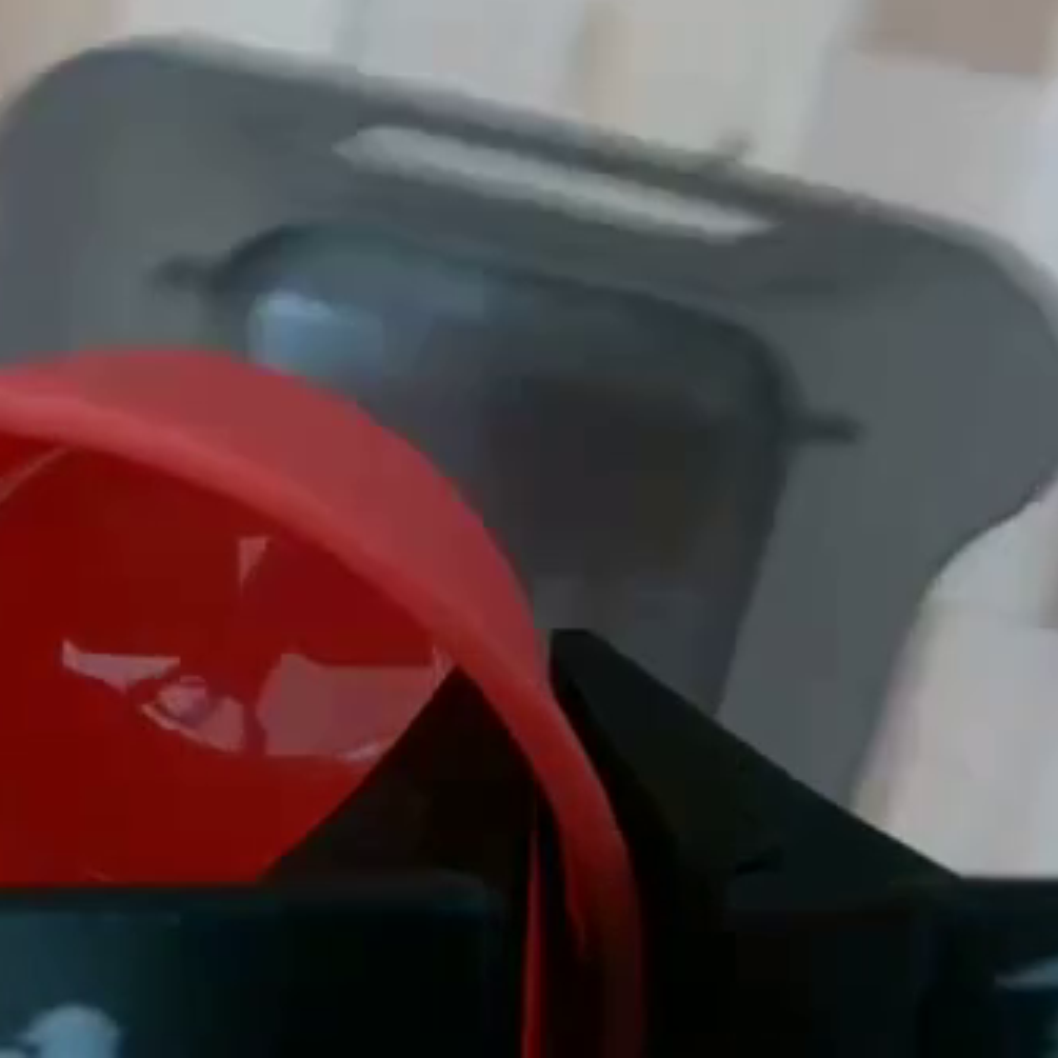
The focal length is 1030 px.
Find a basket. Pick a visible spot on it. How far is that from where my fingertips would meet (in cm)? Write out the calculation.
Where the fingertips would meet: pixel (536, 679), depth ~ 11.0 cm
Basket: pixel (686, 396), depth ~ 20.0 cm
Ahead = object depth - fingertip depth = 20.0 - 11.0 = 9.0 cm
Right of the fingertips ~ 3.8 cm
Down from the fingertips ~ -3.9 cm
Total distance = sqrt(ahead**2 + right**2 + down**2) = sqrt(9.0**2 + 3.8**2 + (-3.9)**2) = 10.5 cm
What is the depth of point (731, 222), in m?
0.196
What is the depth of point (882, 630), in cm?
20.5
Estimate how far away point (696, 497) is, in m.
0.203
